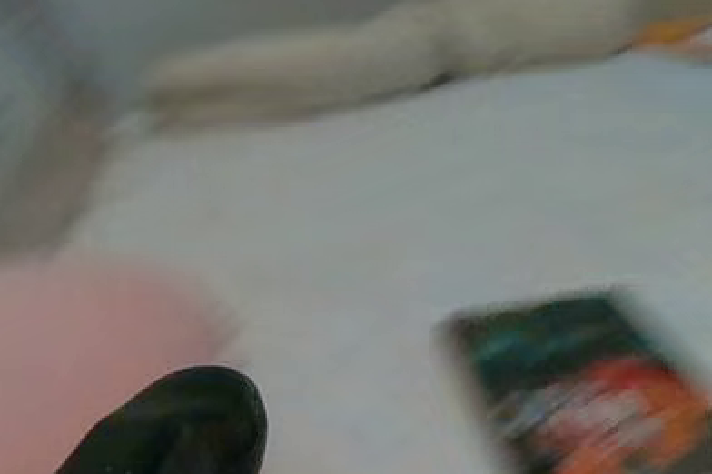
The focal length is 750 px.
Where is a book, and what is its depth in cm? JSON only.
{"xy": [596, 411], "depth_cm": 46.3}
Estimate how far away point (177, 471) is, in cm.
7.5
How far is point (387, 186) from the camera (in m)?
0.869
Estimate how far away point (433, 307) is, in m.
0.610
